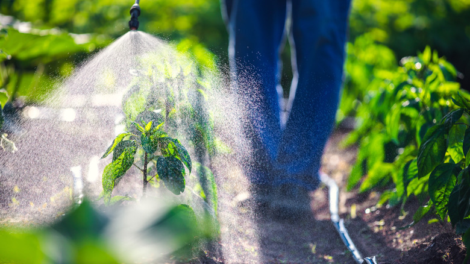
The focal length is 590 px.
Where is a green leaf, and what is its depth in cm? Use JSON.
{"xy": [117, 170], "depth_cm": 122.7}
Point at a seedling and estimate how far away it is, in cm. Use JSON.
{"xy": [153, 157], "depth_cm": 129.9}
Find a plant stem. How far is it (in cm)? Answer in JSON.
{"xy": [144, 176], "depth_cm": 129.4}
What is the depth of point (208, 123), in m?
1.45
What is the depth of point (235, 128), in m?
1.63
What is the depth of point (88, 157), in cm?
148.6
